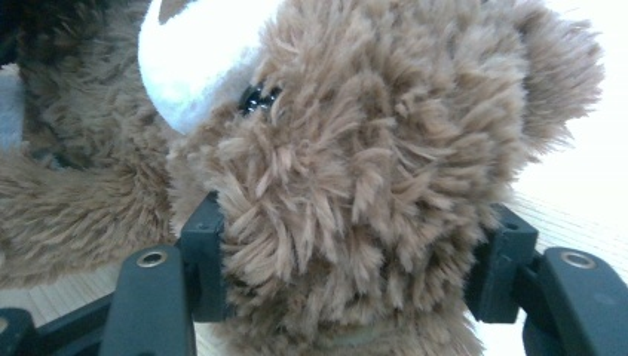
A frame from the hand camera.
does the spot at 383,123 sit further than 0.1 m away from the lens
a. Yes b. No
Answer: b.
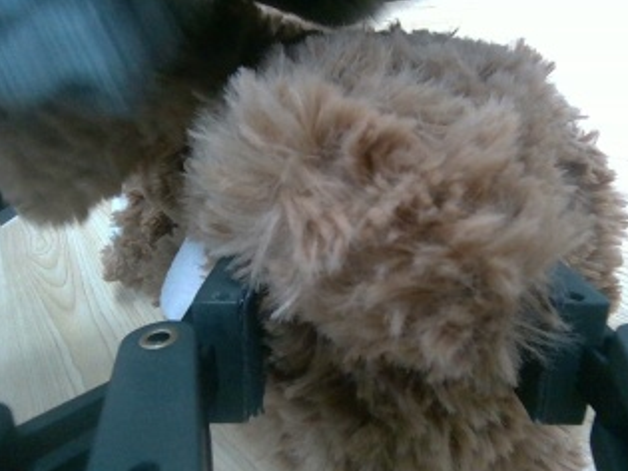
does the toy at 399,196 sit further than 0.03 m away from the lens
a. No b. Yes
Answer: b.
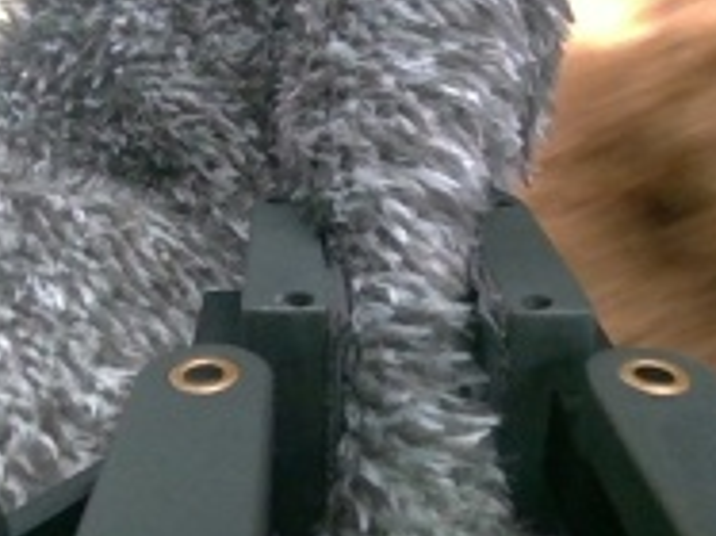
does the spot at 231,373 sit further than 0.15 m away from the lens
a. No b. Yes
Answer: a.
